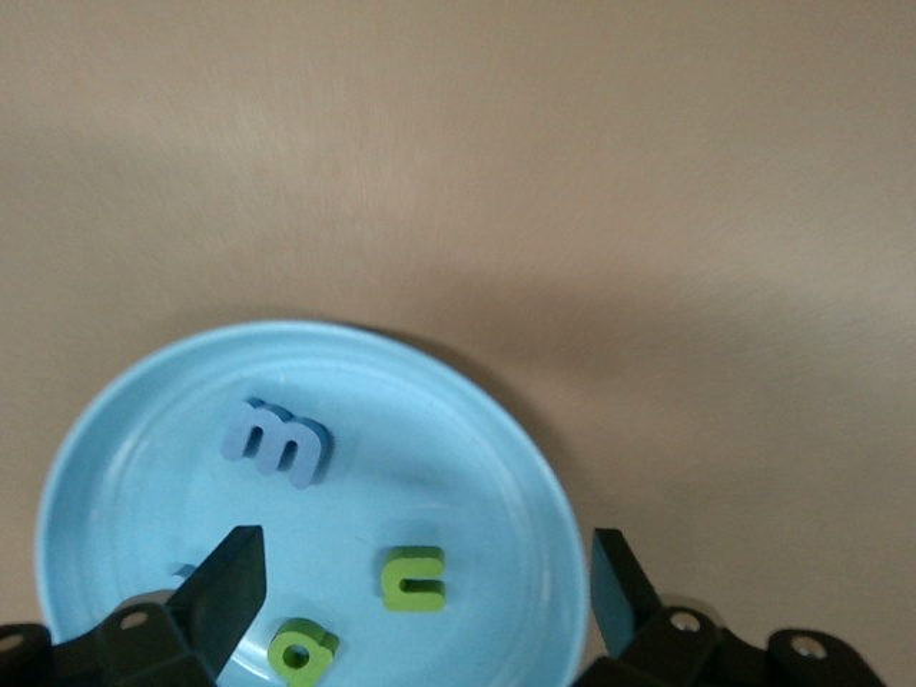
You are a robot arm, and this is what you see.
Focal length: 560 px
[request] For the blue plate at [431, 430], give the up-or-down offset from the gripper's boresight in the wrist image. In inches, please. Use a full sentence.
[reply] In the eye-in-hand camera, the up/down gap between the gripper's aim and the blue plate at [431, 430] is 1.1 inches up.
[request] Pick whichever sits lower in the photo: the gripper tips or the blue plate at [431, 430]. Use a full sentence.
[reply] The gripper tips are lower in the photo.
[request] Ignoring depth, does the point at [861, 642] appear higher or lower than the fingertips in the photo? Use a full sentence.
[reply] In the photo, the point at [861, 642] appears lower than the fingertips.
